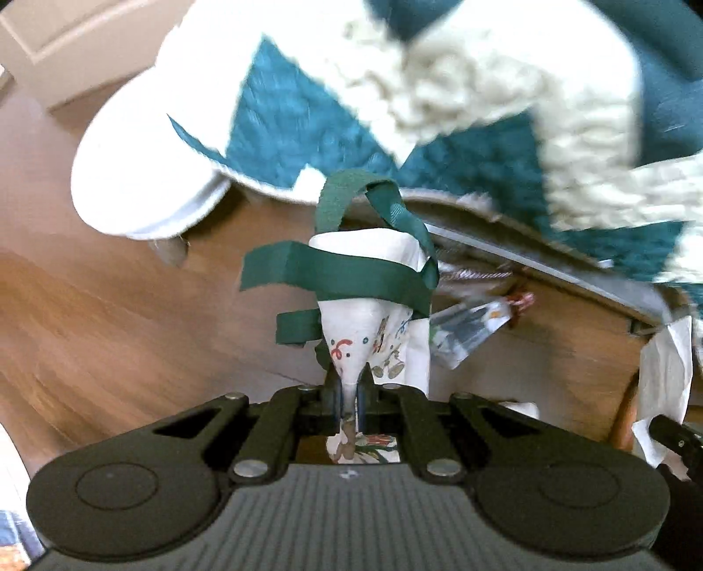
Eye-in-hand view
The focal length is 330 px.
What is the distance between the camera and the crumpled wrapper seen at column 465, row 329?
1. 17.8 centimeters
2. 11.7 centimeters
3. 27.0 centimeters
4. 40.9 centimeters
4
what is distance of the point at column 194, row 210 to the camera
1. 50.1 centimeters
2. 73.1 centimeters
3. 34.3 centimeters
3
the depth at the point at column 178, row 267?
1. 10.6 centimeters
2. 99.3 centimeters
3. 47.1 centimeters
4. 22.4 centimeters
3
